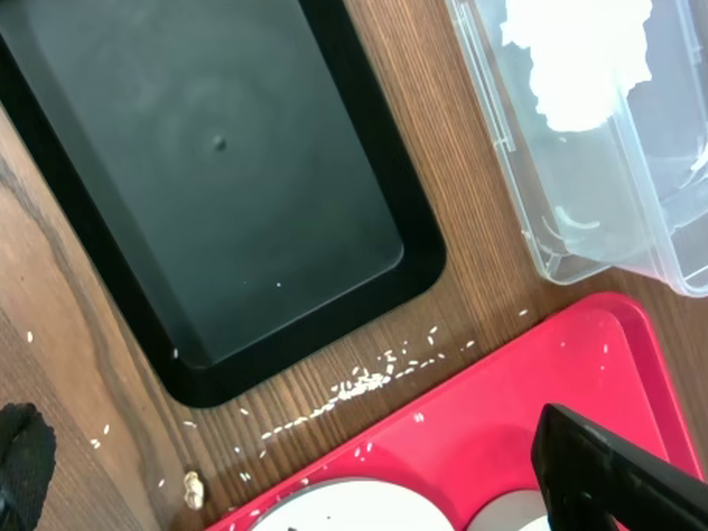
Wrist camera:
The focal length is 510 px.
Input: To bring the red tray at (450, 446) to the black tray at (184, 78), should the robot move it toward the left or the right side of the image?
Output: Left
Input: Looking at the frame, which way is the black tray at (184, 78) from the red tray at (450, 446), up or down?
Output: Up
